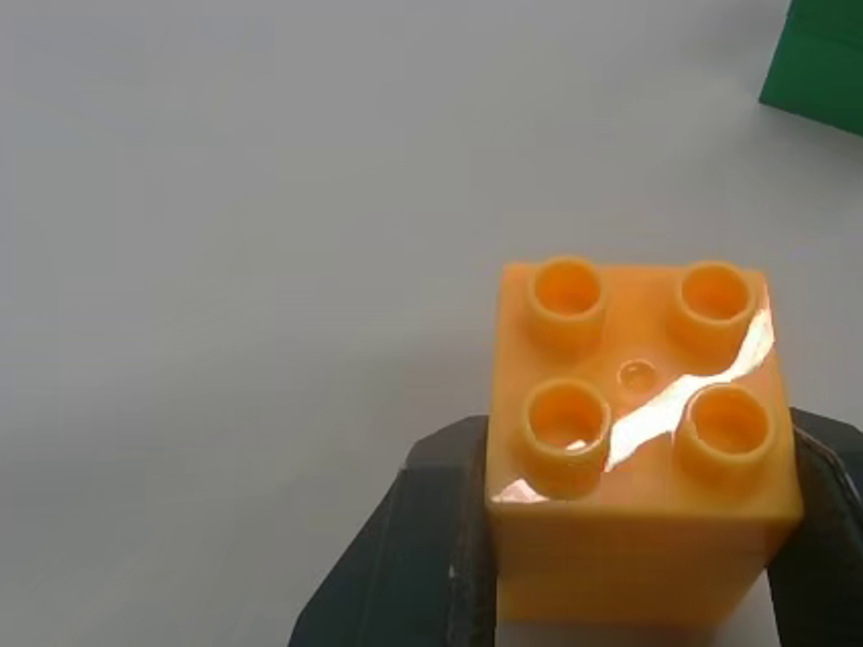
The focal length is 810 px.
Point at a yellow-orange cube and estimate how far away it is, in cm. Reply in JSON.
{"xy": [642, 477], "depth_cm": 8.2}
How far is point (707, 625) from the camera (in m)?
0.102
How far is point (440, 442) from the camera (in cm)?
8.7
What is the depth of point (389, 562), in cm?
6.8
